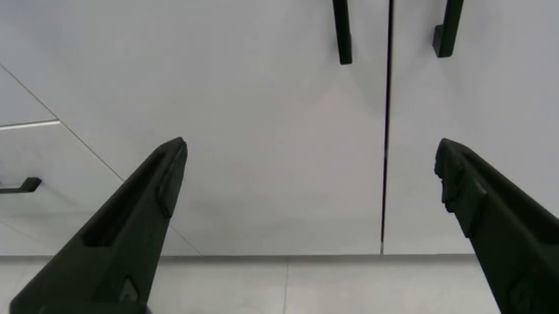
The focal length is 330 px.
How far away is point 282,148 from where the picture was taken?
16.17 inches

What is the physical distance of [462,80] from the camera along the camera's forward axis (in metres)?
0.31

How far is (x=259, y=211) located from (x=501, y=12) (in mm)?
405

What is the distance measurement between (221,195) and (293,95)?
0.23m

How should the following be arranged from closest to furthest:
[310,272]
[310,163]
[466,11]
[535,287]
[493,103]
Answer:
[535,287]
[466,11]
[493,103]
[310,163]
[310,272]

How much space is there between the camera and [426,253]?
0.62 m

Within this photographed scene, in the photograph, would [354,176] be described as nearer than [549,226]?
No

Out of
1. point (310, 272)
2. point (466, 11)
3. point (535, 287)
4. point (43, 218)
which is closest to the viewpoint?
point (535, 287)

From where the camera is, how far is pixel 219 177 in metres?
0.47

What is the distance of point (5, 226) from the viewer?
0.67m

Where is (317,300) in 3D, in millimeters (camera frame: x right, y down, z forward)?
(83, 312, 707)

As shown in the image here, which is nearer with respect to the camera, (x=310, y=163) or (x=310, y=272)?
(x=310, y=163)

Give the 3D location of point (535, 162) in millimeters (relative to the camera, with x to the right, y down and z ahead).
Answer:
(321, 6, 395)

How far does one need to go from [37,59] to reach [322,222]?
1.434 feet

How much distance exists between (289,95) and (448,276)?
0.57 metres

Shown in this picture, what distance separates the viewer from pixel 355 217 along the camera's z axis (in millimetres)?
530

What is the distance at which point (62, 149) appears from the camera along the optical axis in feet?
1.49

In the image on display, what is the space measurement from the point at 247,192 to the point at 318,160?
0.13m

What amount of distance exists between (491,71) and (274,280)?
62.0 cm

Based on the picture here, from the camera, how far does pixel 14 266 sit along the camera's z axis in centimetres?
90.4

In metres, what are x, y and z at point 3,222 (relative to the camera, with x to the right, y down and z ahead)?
(-0.539, 0.128, 0.652)

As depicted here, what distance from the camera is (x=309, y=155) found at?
41.7 centimetres

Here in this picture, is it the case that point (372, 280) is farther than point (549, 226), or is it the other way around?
point (372, 280)
